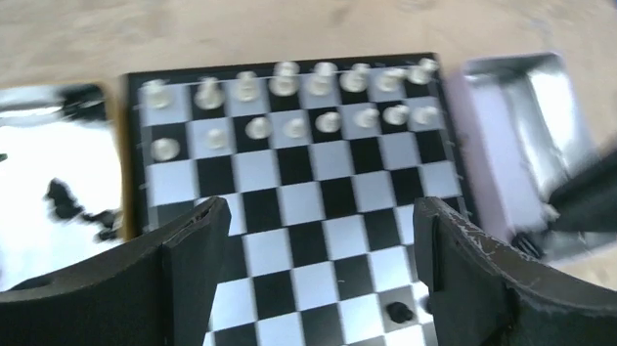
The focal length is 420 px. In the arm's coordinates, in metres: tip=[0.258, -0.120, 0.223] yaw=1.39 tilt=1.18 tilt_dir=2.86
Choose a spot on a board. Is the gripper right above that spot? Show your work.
Board: at (320, 190)
Going straight down, the gripper lands at: (278, 246)
Error right in the picture ~ 0.031 m
Error up in the picture ~ 0.045 m
Picture right, in the arm's axes = (cos(yaw), sin(yaw)) = (cos(1.39), sin(1.39)) = (0.180, 0.984)
Picture up, in the arm's axes = (-sin(yaw), cos(yaw)) = (-0.984, 0.180)
Move = error right * picture right + error up * picture up = 0.031 * (0.180, 0.984) + 0.045 * (-0.984, 0.180) = (-0.039, 0.039) m
New position = tip + move = (0.258, -0.120) + (-0.039, 0.039) = (0.219, -0.081) m
Distance to move = sqrt((-0.039)**2 + 0.039**2) = 0.055 m
Lined up (within 0.02 m)? 0.055 >= 0.02, so no
